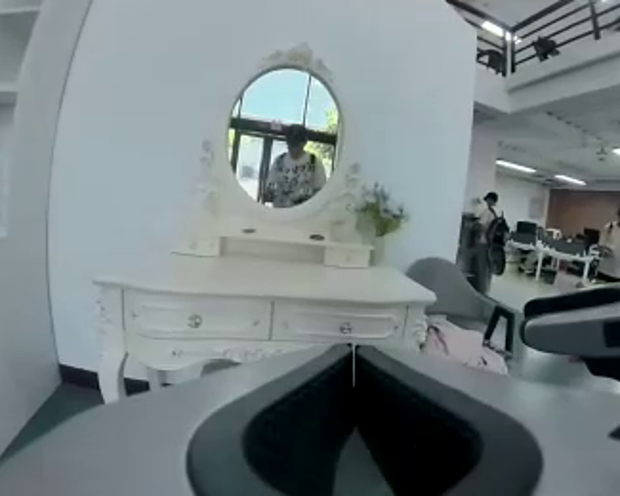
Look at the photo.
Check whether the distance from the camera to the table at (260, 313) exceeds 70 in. no
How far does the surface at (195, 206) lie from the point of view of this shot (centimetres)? Looks like 109.0 cm.
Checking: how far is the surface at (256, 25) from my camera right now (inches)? Roughly 38.2 in.
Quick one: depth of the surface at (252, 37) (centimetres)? Its depth is about 97.9 cm.
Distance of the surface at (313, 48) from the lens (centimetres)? 102.8 cm or so.
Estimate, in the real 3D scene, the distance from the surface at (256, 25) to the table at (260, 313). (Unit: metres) Looks like 1.086 m.
